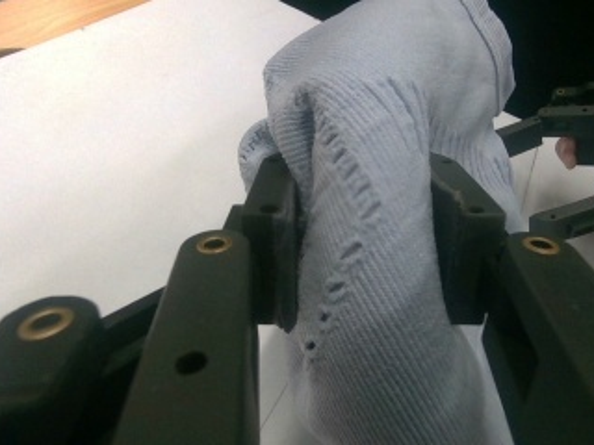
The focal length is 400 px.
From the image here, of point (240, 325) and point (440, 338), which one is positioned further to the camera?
point (440, 338)

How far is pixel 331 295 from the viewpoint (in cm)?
8.6

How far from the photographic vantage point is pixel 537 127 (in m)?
0.259

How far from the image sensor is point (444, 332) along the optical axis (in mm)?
87

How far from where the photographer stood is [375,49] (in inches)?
4.09

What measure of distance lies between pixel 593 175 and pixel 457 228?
373 mm

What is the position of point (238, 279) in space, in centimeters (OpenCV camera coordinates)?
(-1.0, 1.0, 7.0)

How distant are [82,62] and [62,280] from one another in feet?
0.673

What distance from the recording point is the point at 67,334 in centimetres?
6.0

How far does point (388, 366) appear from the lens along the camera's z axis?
0.271 ft

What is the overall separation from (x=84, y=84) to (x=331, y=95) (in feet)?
0.965

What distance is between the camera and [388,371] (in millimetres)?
83

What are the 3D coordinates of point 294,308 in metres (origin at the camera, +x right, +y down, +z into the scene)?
(0.000, 0.020, 0.092)

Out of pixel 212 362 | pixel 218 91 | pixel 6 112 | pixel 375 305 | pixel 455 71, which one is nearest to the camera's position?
pixel 212 362

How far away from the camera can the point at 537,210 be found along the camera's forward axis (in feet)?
1.035

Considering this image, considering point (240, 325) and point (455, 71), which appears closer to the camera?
point (240, 325)

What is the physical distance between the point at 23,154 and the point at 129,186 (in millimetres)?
68
